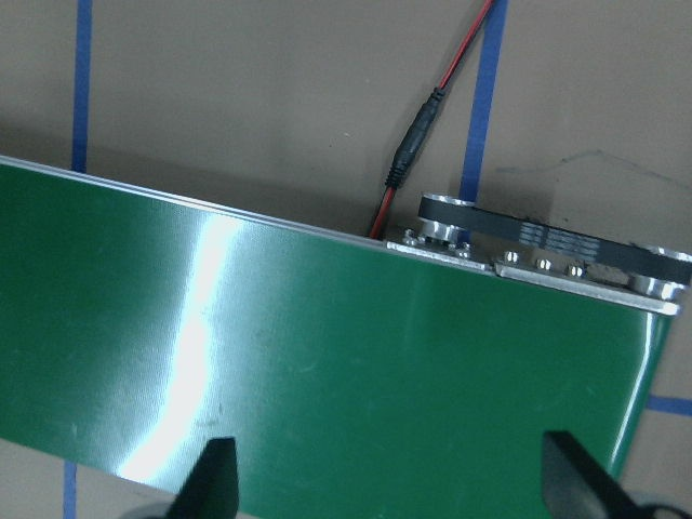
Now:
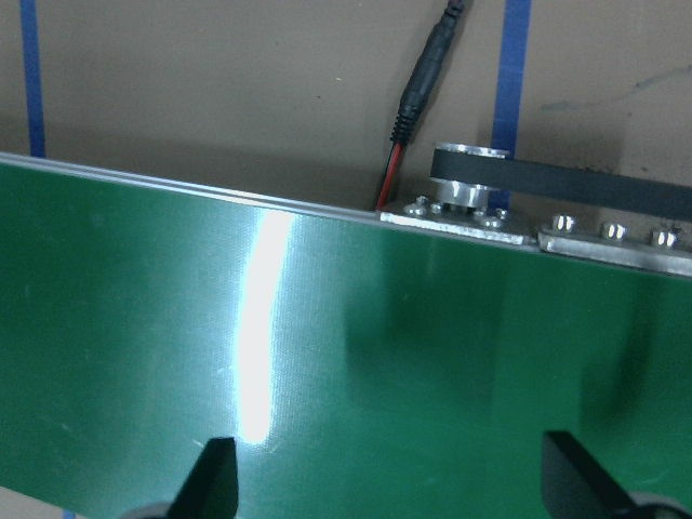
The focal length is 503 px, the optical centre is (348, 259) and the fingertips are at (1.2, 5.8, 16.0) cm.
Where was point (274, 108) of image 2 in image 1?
[292, 151]
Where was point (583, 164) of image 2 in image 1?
[524, 214]
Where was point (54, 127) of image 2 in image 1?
[97, 148]
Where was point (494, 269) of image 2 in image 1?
[461, 287]
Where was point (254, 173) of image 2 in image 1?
[271, 200]
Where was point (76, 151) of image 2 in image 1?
[114, 169]
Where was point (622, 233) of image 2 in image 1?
[549, 265]
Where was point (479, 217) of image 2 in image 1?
[452, 249]
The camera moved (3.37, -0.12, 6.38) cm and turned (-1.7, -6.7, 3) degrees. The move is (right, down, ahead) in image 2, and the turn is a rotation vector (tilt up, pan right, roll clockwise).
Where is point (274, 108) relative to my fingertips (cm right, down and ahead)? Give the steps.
In image 1: (292, 151)
Lens distortion: small
Without the rotation = (292, 151) rotated by (1.7, 6.7, -3) degrees = (345, 138)
Parallax in x = 345 - 274 = 71 px
Pixels from centre = 345 - 348 = -3 px
Depth = (focal length * move right - pixels from centre * move ahead) / parallax = (503 * 3.37 - (-3) * 6.38) / 71 = (1695.11 - (-19.14)) / 71 = 1714.25 / 71 = 24.1 cm
Right of the camera = (x - centre x) * depth / focal length = (274 - 348) * 24.1 / 503 = -3.5 cm
Down from the camera = (y - centre y) * depth / focal length = (108 - 259) * 24.1 / 503 = -7.2 cm
Offset = (right, down, depth) - fingertips = (-3.5, -7.2, 24.1) - (1.2, 5.8, 16.0) = (-4.7, -13.0, 8.1) cm
Is that point where the fingertips would close? no
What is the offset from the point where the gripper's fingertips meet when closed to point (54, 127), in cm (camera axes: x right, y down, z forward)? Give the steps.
In image 1: (97, 148)
Lens distortion: small
Without the rotation = (97, 148) rotated by (1.7, 6.7, -3) degrees = (160, 149)
Parallax in x = 160 - 54 = 106 px
Pixels from centre = 160 - 348 = -188 px
Depth = (focal length * move right - pixels from centre * move ahead) / parallax = (503 * 3.37 - (-188) * 6.38) / 106 = (1695.11 - (-1199.44)) / 106 = 2894.55 / 106 = 27.3 cm
Right of the camera = (x - centre x) * depth / focal length = (54 - 348) * 27.3 / 503 = -16.0 cm
Down from the camera = (y - centre y) * depth / focal length = (127 - 259) * 27.3 / 503 = -7.2 cm
Offset = (right, down, depth) - fingertips = (-16.0, -7.2, 27.3) - (1.2, 5.8, 16.0) = (-17.2, -13.0, 11.3) cm
Is that point where the fingertips would close? no
